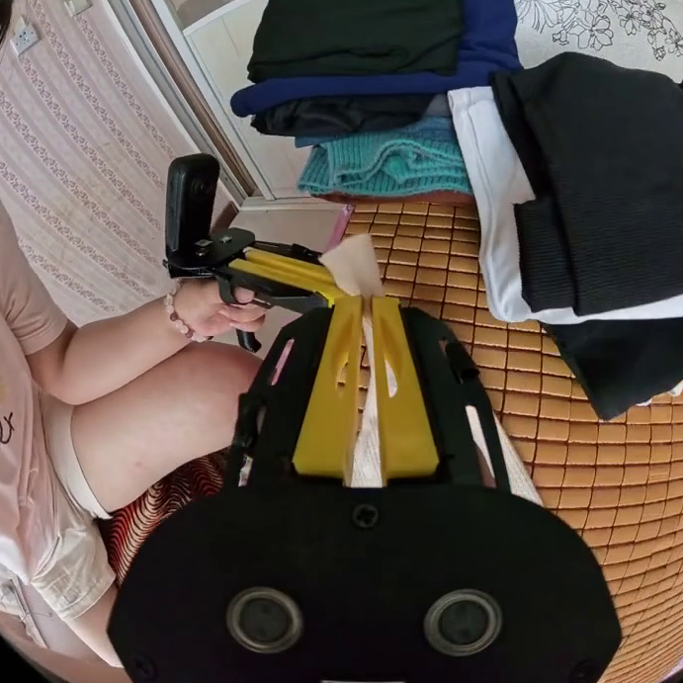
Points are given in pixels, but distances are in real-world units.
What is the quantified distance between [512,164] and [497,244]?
0.296 ft

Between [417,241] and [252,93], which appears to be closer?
[252,93]

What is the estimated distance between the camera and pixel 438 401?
0.243ft

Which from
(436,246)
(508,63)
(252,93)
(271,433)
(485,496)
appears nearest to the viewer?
(485,496)

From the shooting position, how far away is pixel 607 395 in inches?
7.38

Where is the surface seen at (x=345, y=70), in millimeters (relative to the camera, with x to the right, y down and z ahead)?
(-4, -290, 210)

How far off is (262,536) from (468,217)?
1.514 ft

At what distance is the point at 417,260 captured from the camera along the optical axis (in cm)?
38.8

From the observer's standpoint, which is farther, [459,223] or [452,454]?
[459,223]

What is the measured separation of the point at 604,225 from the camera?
11.9 centimetres

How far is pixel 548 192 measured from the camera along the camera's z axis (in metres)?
0.156

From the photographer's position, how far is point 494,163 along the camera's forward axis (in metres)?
0.222

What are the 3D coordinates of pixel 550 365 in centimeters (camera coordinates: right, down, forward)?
(25.9, 3.9, 28.8)

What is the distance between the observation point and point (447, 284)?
0.364m

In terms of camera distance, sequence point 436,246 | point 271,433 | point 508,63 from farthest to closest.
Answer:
point 436,246, point 508,63, point 271,433

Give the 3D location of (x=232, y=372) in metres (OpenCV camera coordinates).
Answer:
(-0.169, 0.050, 0.419)

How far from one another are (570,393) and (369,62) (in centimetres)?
45.7

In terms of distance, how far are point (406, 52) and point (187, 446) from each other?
0.616 metres

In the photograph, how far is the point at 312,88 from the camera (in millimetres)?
229

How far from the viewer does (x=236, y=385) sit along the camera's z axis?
0.417m

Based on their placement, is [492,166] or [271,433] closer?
[271,433]

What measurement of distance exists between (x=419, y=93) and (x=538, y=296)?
0.242m

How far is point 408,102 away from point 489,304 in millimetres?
240
